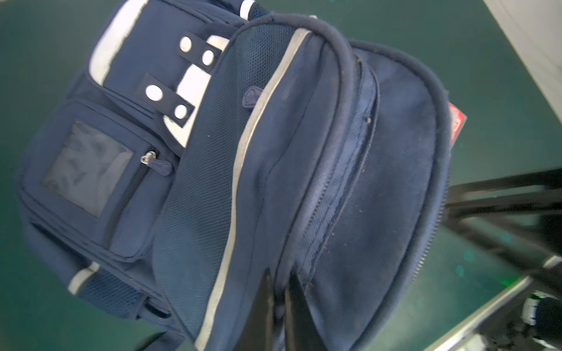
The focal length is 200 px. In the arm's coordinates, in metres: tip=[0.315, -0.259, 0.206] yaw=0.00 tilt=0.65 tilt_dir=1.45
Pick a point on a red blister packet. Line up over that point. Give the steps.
Red blister packet: pixel (459, 117)
Spot straight below the gripper: (276, 284)
Error right in the image ≈ 0.340 m
Error up in the image ≈ 0.178 m
Image right, in the arm's axes = (cos(yaw), sin(yaw)) = (cos(0.00), sin(0.00)) = (1.000, 0.000)
Image up, in the arm's axes = (-sin(yaw), cos(yaw)) = (0.000, 1.000)
Move = error right × image right + error up × image up = 0.340 × (1.000, 0.000) + 0.178 × (0.000, 1.000) = (0.340, 0.178) m
Goal = tip + move = (0.315, -0.259) + (0.340, 0.178) = (0.655, -0.081) m
Distance to move = √(0.340² + 0.178²) = 0.384 m
Lined up before the move (within 0.02 m)? 0.384 ≥ 0.02, so no
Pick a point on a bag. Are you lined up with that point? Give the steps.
Bag: pixel (241, 148)
Spot straight below the gripper: (276, 284)
Error right in the image ≈ -0.020 m
Error up in the image ≈ 0.068 m
Image right, in the arm's axes = (cos(yaw), sin(yaw)) = (cos(0.00), sin(0.00)) = (1.000, 0.000)
Image up, in the arm's axes = (-sin(yaw), cos(yaw)) = (0.000, 1.000)
Move = error right × image right + error up × image up = -0.020 × (1.000, 0.000) + 0.068 × (0.000, 1.000) = (-0.020, 0.068) m
Goal = tip + move = (0.315, -0.259) + (-0.020, 0.068) = (0.295, -0.191) m
Distance to move = √((-0.020)² + 0.068²) = 0.071 m
Lined up (within 0.02 m)? 0.071 ≥ 0.02, so no
